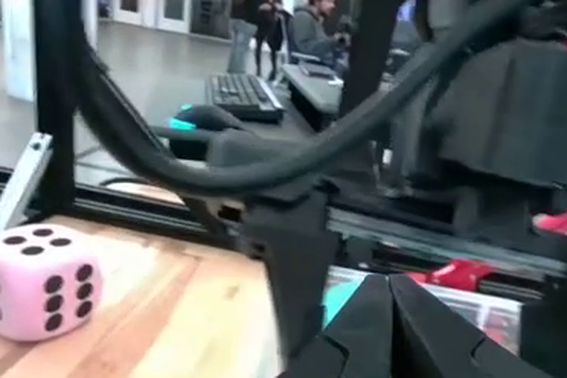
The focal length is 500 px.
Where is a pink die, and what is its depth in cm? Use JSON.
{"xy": [37, 276], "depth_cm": 40.0}
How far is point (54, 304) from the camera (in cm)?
41.4
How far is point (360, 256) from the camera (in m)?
0.639
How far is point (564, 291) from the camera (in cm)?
19.1
